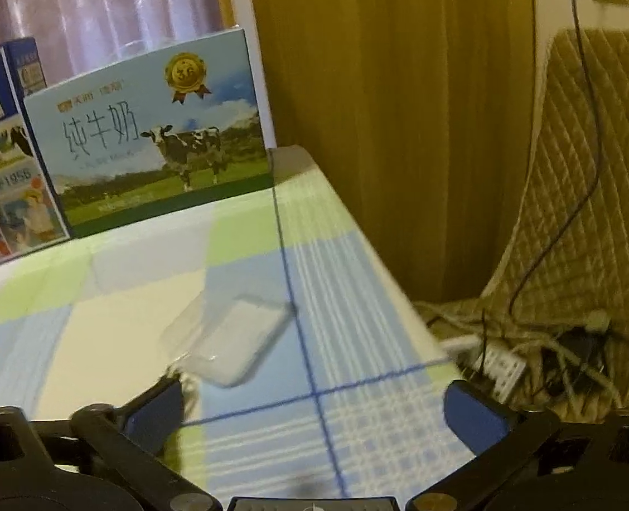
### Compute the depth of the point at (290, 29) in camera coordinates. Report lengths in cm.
~54.0 centimeters.

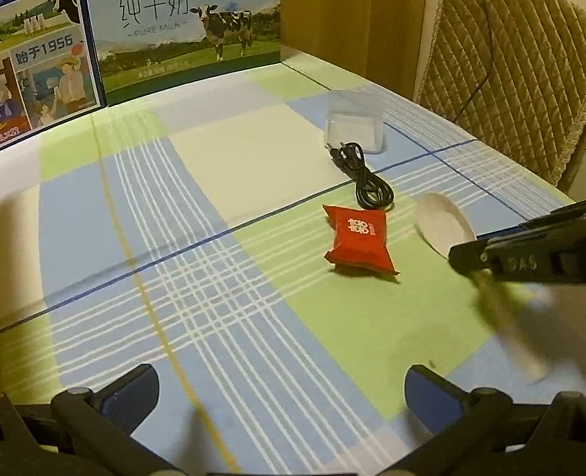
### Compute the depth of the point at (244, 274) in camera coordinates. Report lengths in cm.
~25.0 centimeters.

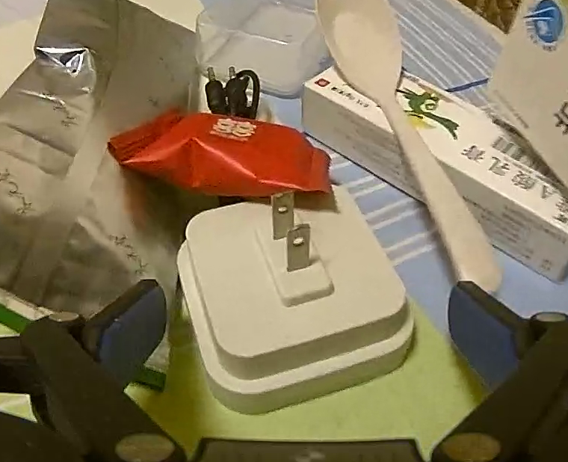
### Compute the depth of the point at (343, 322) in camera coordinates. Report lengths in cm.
~15.0 centimeters.

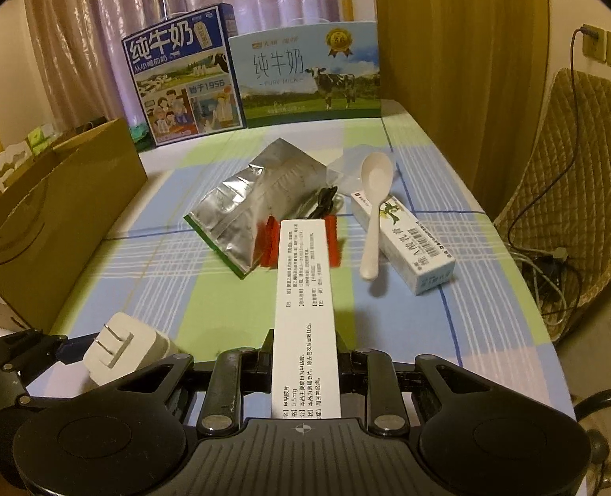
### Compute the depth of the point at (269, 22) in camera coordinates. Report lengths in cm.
~110.4 centimeters.

